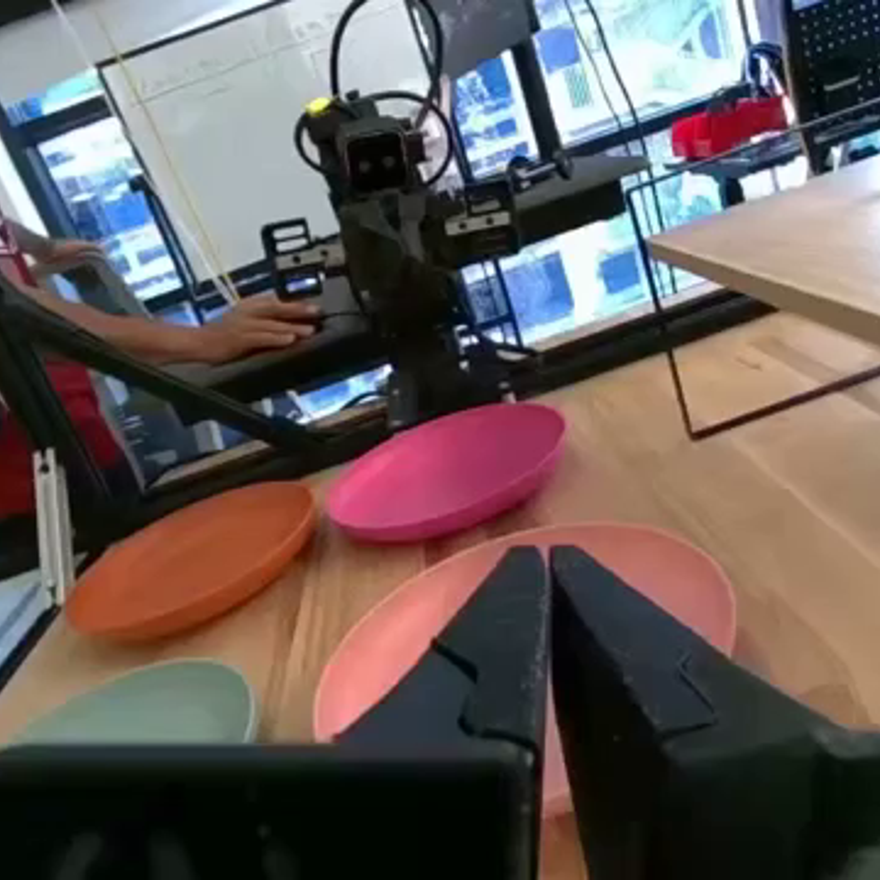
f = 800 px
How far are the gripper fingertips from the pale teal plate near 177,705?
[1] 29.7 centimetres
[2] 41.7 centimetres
[2]

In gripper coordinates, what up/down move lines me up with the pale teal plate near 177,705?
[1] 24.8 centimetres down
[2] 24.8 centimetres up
[1]

